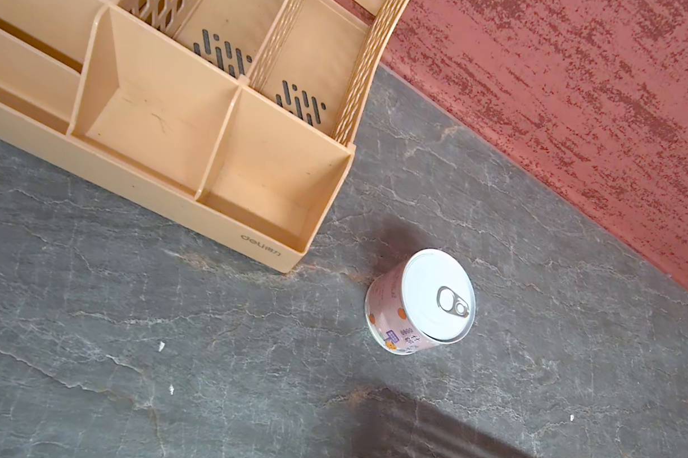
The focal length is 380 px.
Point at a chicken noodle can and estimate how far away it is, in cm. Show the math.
Location: (419, 299)
Endpoints: (366, 315), (472, 287)
Size in pixels = sqrt((472 - 366)**2 + (315 - 287)**2) = 110 px
Physical size ~ 9.4 cm
Distance = focal length * physical size / size in pixels = 380 * 9.4 / 110 = 32.5 cm
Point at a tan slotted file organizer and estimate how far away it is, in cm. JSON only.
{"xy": [187, 88], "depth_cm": 24.9}
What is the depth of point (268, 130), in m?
0.264
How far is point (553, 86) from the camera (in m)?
0.447
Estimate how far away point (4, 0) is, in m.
0.230
